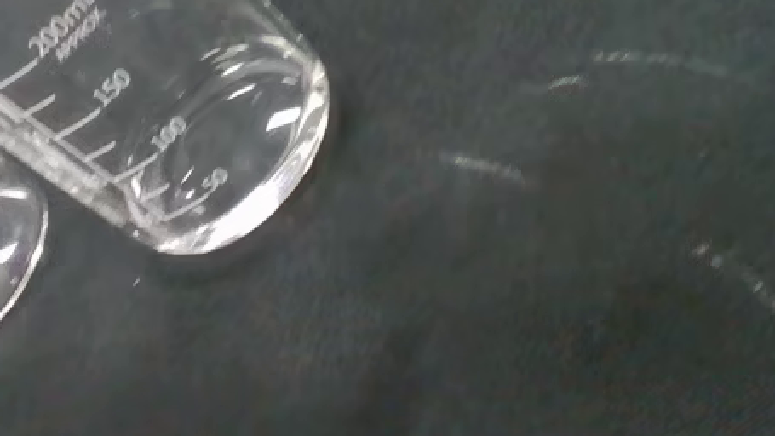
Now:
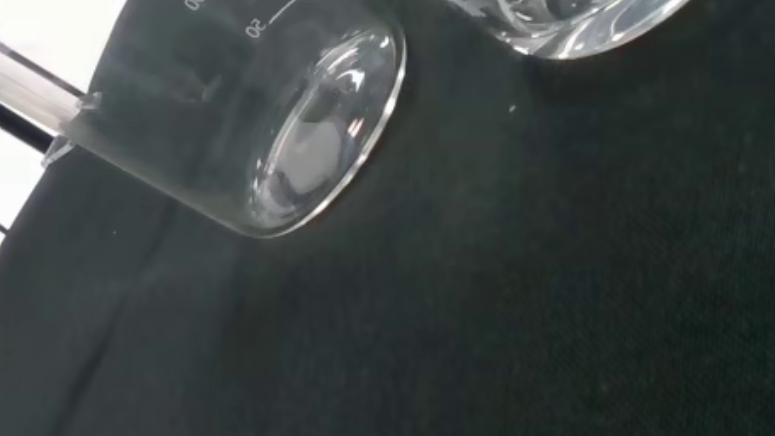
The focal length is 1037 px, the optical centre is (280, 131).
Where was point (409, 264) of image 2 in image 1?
[59, 398]
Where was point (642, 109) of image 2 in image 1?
[227, 298]
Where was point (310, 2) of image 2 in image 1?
out of view
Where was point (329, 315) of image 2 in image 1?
out of view
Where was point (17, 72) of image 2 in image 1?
out of view
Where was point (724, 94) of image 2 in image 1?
[276, 297]
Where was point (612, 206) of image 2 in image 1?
[209, 367]
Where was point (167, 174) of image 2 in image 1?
out of view
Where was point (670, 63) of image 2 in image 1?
[244, 268]
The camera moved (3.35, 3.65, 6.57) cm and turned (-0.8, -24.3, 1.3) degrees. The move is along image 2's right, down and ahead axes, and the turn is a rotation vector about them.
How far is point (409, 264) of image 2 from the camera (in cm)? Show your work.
In image 1: (59, 398)
Lens distortion: small
With the camera's turn undone = (59, 398) rotated by (0.8, 24.3, -1.3) degrees = (512, 383)
Disparity in y = 383 - 264 = 119 px
Pixels from centre = 383 - 131 = 252 px
Depth = (focal length * move down - pixels from centre * move ahead) / disparity = (1037 * 3.65 - 252 * 6.57) / 119 = (3785.05 - 1655.64) / 119 = 2129.41 / 119 = 17.9 cm
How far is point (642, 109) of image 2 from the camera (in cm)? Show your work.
In image 1: (227, 298)
Lens distortion: small
With the camera's turn undone = (227, 298) rotated by (0.8, 24.3, -1.3) degrees = (690, 291)
Disparity in y = 291 - 109 = 182 px
Pixels from centre = 291 - 131 = 160 px
Depth = (focal length * move down - pixels from centre * move ahead) / disparity = (1037 * 3.65 - 160 * 6.57) / 182 = (3785.05 - 1051.2) / 182 = 2733.85 / 182 = 15.0 cm
